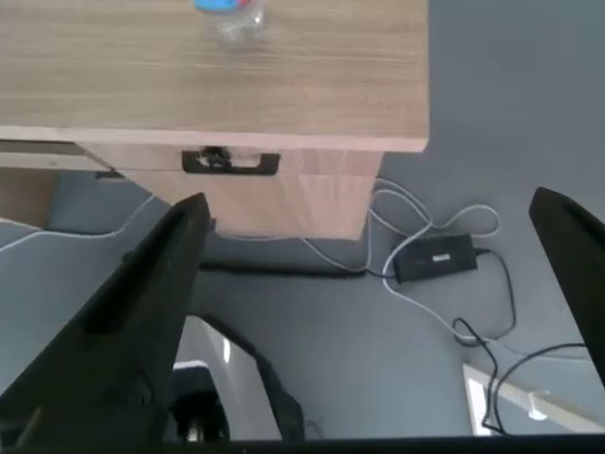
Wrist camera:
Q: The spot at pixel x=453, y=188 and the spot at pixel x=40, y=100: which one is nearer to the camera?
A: spot at pixel x=40, y=100
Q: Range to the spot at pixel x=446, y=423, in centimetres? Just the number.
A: 98.8
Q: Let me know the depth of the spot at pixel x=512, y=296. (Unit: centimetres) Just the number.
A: 104.6
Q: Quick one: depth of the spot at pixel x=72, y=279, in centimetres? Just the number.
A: 109.6
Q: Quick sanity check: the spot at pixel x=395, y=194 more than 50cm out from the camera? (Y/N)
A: Y
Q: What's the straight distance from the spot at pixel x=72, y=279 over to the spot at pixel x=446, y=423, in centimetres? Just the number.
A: 100.7
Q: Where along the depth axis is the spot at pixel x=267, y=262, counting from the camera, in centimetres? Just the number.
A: 110.6
